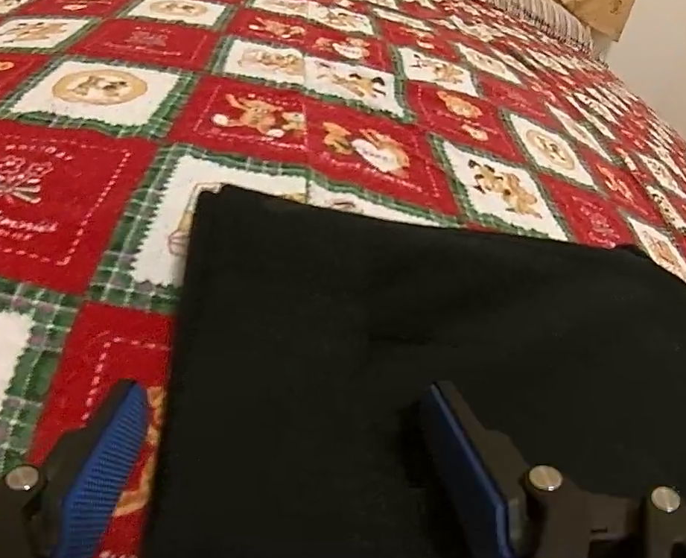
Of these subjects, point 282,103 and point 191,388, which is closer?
point 191,388

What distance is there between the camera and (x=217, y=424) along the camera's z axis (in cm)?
10.4

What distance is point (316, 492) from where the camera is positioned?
0.10m

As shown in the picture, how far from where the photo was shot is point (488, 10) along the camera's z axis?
1.08 metres

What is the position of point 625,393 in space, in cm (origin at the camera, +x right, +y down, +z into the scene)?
(11.7, 4.6, 15.6)

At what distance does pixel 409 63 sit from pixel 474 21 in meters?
0.57

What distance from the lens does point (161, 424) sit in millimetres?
111

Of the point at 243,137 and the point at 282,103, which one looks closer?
the point at 243,137

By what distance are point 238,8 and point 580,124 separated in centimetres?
41.2

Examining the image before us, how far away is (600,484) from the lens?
0.13 metres

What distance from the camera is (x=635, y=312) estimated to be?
0.19 meters

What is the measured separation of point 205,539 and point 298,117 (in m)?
0.23

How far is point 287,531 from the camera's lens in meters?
0.09

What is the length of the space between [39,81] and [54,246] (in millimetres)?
141

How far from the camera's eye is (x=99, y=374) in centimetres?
11.5

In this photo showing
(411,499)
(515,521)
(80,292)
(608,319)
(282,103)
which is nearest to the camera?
(515,521)

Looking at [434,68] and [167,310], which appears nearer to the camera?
[167,310]

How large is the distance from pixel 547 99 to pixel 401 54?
21.3 cm

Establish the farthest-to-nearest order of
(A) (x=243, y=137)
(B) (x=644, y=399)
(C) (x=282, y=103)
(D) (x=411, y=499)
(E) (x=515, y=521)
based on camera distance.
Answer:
(C) (x=282, y=103), (A) (x=243, y=137), (B) (x=644, y=399), (D) (x=411, y=499), (E) (x=515, y=521)

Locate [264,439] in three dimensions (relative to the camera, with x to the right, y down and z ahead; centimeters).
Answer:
(-1.8, 3.9, 10.4)

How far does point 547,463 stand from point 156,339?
131mm

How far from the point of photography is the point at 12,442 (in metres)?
0.09

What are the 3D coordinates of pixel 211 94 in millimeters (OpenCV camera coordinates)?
(-75, -109, 244)
